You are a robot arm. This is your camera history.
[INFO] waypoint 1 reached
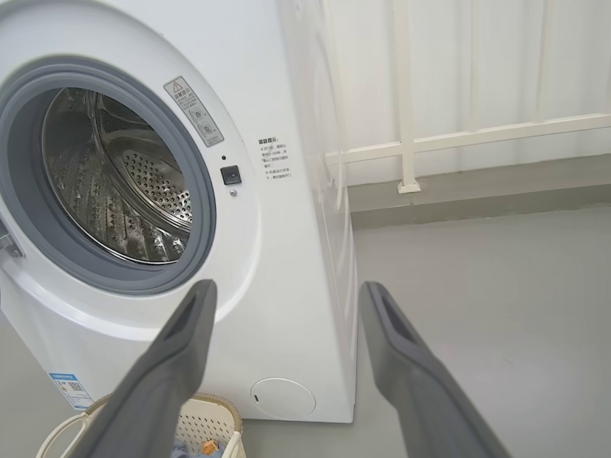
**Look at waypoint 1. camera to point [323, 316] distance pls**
471mm

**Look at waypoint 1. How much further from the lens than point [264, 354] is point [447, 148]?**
629mm

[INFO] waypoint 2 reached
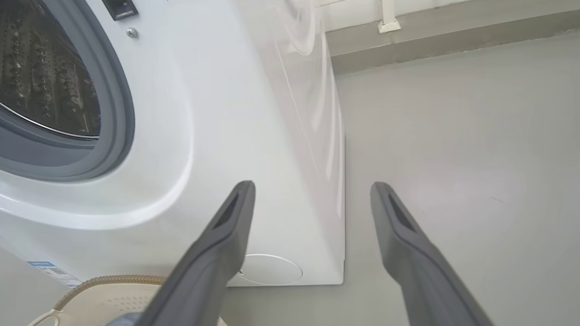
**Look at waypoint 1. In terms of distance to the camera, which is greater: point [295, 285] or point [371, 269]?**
point [371, 269]

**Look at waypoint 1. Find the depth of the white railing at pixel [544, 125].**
1092mm

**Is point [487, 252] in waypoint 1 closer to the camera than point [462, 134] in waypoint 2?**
no

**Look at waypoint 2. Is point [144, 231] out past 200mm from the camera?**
yes

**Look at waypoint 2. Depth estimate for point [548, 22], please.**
791mm

